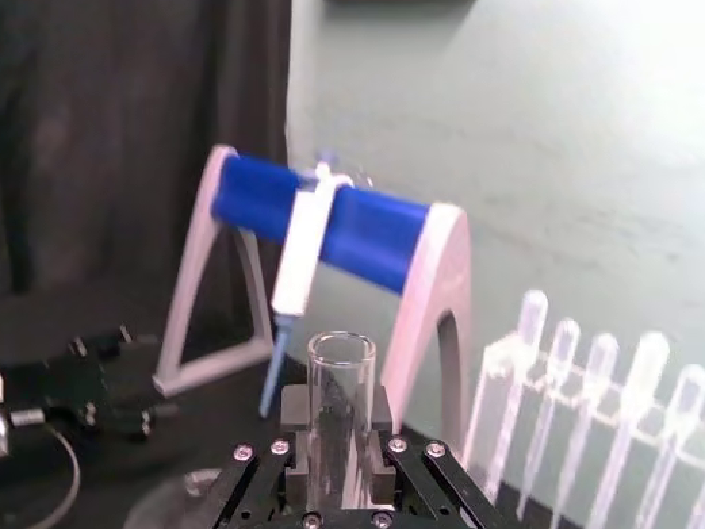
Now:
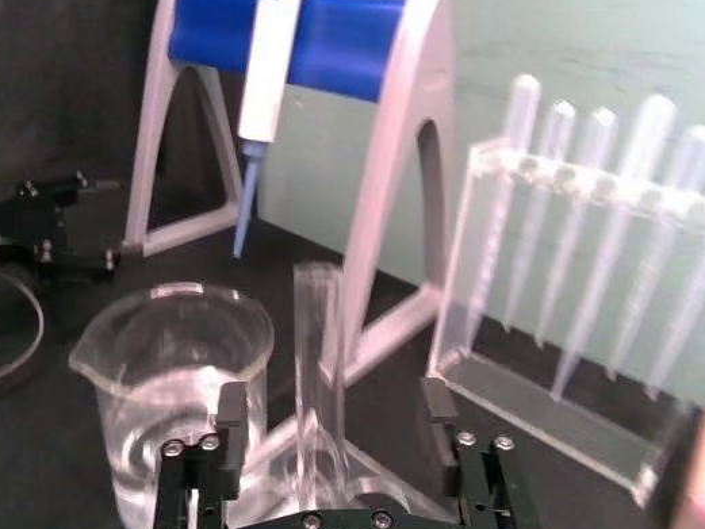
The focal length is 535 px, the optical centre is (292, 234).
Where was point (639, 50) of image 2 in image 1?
[650, 218]
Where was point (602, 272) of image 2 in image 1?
[611, 482]
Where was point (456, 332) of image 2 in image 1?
hidden
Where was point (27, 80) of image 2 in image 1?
[79, 205]
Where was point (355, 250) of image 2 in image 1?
hidden
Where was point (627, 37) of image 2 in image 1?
[638, 205]
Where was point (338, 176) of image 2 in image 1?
[362, 300]
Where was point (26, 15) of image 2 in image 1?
[84, 150]
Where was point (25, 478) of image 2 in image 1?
out of view
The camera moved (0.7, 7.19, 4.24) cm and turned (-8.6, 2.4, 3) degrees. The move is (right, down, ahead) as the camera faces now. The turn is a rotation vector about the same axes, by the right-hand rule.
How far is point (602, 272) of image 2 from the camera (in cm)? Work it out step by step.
In image 1: (611, 482)
Lens distortion: small
Corrected for the turn = (611, 482) rotated by (8.6, -2.4, -3) degrees = (575, 371)
Parallax in y = 371 - 272 = 99 px
Pixels from centre = 371 - 234 = 137 px
Depth = (focal length * move down - pixels from centre * move ahead) / parallax = (535 * 7.19 - 137 * 4.24) / 99 = (3846.65 - 580.88) / 99 = 3265.77 / 99 = 33.0 cm
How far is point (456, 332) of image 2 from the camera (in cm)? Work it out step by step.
In image 1: hidden, so can't triangulate
Depth: about 41.3 cm
